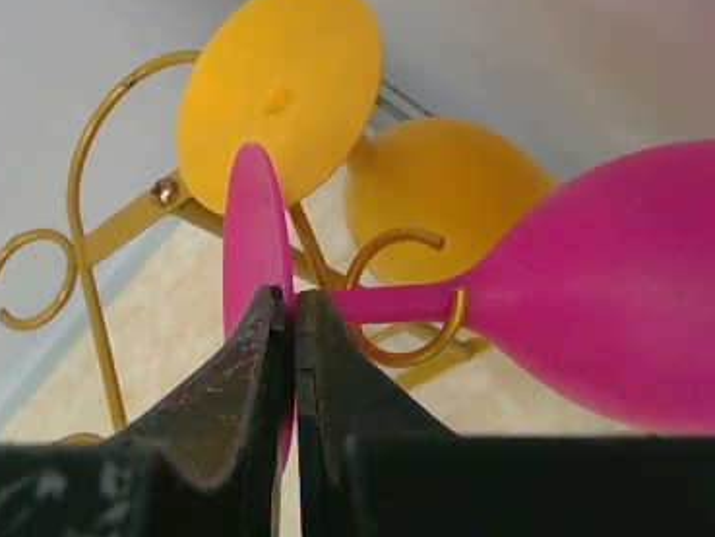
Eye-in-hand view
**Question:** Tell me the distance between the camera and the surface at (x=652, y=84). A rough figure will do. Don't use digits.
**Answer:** twenty-eight centimetres

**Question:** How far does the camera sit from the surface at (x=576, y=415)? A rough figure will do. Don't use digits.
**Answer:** forty-nine centimetres

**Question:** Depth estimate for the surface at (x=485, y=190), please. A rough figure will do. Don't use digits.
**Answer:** twenty-eight centimetres

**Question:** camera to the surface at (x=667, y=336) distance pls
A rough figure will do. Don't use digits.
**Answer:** seventeen centimetres

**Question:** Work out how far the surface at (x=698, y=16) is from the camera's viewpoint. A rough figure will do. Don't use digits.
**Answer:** twenty-two centimetres

